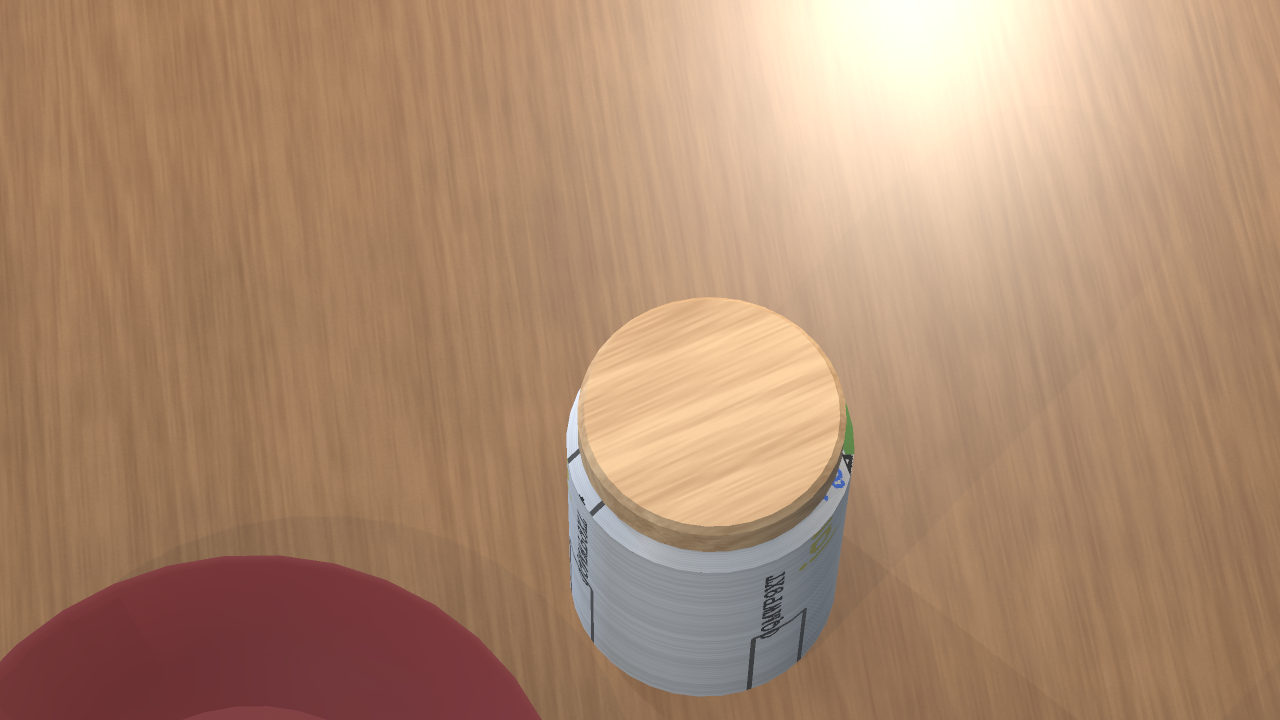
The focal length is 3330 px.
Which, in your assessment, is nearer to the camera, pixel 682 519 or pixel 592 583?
pixel 682 519

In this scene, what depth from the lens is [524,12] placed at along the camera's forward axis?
1190mm

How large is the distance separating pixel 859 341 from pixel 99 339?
25.7 centimetres

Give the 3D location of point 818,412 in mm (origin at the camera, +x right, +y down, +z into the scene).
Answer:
(52, 15, 979)

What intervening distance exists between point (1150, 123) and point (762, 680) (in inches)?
10.15

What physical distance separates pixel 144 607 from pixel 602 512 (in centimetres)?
16.7

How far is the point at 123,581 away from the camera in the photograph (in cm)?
105.6

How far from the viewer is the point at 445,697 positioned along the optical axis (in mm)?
1047

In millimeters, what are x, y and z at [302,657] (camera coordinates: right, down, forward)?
(-107, 95, 1058)

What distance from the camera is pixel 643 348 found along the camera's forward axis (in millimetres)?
989

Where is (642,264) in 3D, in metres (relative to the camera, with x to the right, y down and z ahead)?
(0.001, -0.033, 1.140)

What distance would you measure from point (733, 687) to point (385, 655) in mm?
111

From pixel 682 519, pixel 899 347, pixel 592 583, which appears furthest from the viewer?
pixel 899 347

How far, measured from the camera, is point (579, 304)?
3.715ft

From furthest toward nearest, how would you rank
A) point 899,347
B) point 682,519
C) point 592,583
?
point 899,347 > point 592,583 > point 682,519

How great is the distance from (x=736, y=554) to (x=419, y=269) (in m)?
0.21

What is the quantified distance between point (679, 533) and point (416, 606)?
0.12 meters

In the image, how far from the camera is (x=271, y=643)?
1.06 m

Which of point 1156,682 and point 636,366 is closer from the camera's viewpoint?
point 636,366

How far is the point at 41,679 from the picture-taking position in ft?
3.43

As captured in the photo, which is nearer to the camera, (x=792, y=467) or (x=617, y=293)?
(x=792, y=467)

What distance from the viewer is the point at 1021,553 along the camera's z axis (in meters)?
1.09

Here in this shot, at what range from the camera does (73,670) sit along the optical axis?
1049mm
